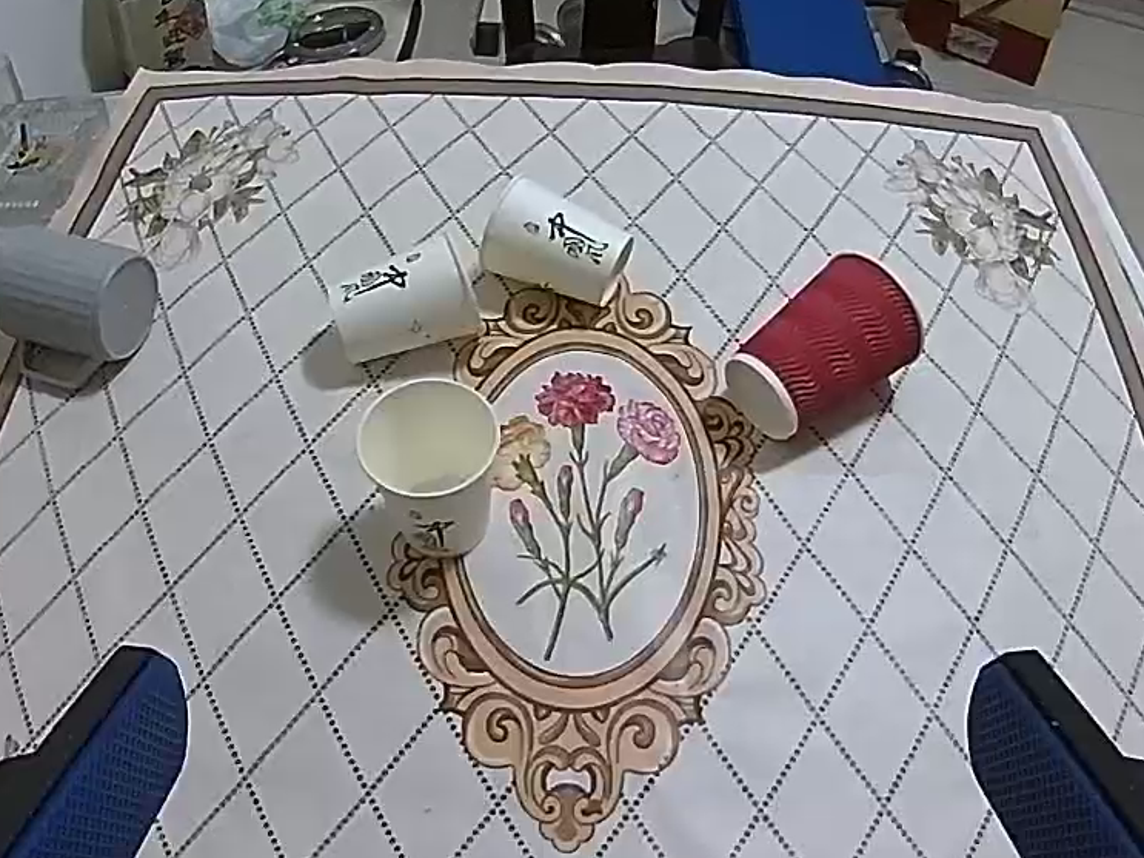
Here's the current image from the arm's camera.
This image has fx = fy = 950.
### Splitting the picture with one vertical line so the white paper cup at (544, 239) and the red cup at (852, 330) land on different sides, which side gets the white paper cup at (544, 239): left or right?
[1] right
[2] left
2

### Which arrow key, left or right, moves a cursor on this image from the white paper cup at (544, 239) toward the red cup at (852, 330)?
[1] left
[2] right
2

